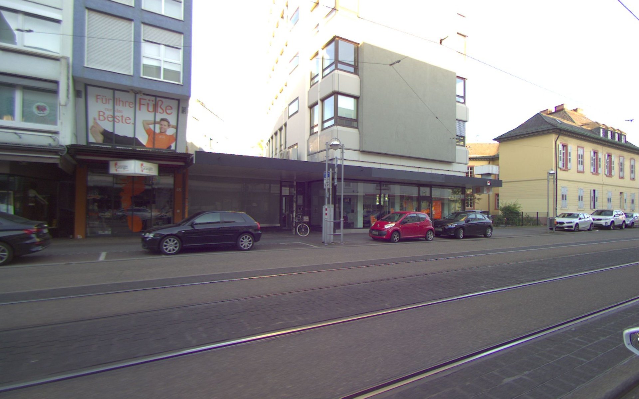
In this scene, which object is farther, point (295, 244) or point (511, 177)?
point (511, 177)

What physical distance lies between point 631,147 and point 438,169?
35172 millimetres

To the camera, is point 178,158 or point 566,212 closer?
point 178,158

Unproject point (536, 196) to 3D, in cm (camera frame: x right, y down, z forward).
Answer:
(2139, -55, 3267)

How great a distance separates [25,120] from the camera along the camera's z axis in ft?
40.7

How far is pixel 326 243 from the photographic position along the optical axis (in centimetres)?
1376

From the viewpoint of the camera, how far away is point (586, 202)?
117ft

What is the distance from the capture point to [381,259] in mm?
8764

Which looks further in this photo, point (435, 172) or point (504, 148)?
point (504, 148)

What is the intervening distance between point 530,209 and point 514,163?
4.95m

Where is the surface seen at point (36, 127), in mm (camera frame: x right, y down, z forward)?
(-10799, -2707, 12390)

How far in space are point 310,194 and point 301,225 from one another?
4.86 metres

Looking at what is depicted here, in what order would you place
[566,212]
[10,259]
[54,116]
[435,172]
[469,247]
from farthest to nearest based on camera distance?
[566,212], [435,172], [54,116], [469,247], [10,259]

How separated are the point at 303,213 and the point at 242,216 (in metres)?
5.95

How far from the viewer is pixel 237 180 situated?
61.3 feet

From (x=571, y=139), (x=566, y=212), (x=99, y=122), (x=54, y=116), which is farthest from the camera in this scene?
(x=571, y=139)

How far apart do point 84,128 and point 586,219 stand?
3446cm

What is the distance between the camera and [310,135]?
21.5 metres

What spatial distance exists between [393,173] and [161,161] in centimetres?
1222

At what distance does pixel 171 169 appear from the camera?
1648cm

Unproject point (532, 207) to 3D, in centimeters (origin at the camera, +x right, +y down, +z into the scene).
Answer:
(2117, 51, 3293)

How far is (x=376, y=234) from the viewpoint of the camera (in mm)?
15830

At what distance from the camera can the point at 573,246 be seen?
12076 millimetres
